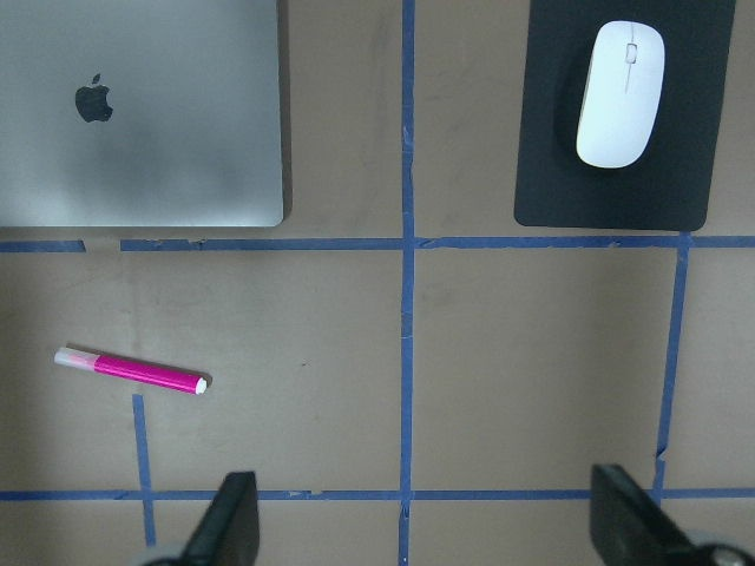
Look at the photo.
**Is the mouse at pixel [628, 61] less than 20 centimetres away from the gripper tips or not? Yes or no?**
no

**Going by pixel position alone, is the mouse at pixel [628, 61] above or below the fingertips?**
above

